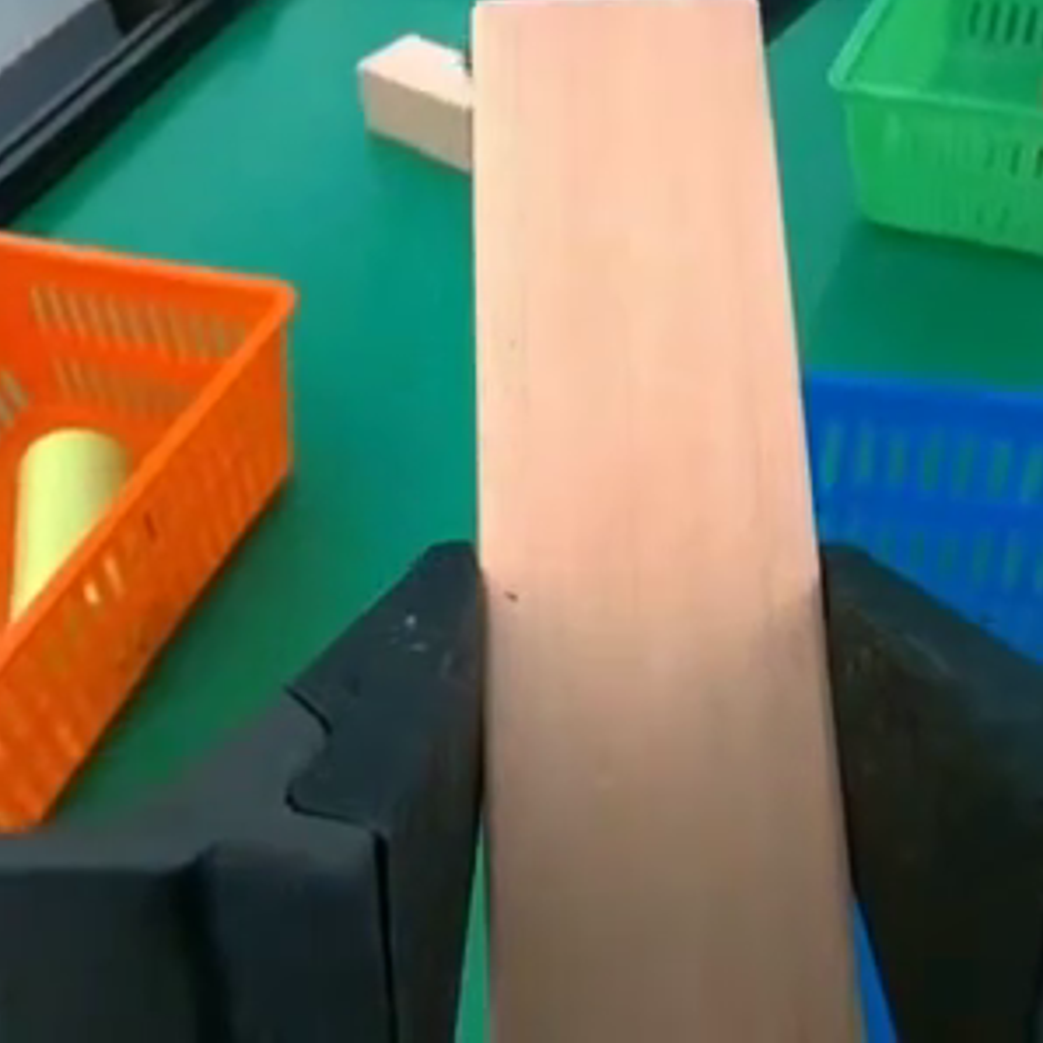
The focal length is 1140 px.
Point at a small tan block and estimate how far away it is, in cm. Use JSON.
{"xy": [418, 99], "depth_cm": 41.4}
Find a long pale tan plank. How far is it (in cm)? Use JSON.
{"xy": [617, 383], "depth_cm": 11.2}
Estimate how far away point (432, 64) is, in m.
0.420
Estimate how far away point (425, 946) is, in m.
0.073
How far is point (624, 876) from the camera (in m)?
0.098
